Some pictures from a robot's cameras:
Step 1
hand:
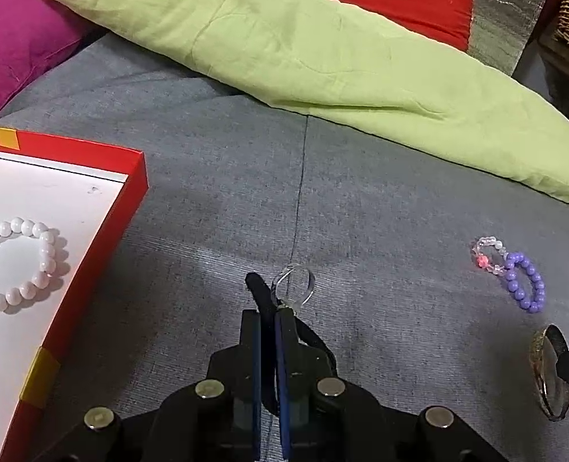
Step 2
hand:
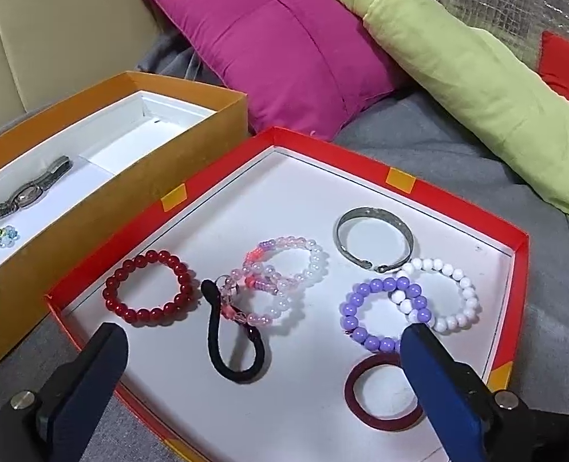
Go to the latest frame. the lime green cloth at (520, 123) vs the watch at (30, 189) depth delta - 7 centimetres
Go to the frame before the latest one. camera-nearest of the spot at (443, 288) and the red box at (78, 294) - The red box at (78, 294)
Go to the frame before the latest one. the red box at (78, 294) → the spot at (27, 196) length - 10 centimetres
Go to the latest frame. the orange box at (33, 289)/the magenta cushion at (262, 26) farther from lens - The magenta cushion
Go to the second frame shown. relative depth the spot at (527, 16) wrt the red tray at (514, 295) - 44 centimetres
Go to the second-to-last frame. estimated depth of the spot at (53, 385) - 13 centimetres
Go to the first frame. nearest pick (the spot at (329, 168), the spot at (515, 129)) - The spot at (329, 168)
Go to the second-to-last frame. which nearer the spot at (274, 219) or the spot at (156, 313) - The spot at (156, 313)
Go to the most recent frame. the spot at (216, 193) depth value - 30 centimetres
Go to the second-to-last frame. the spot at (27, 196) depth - 19 centimetres
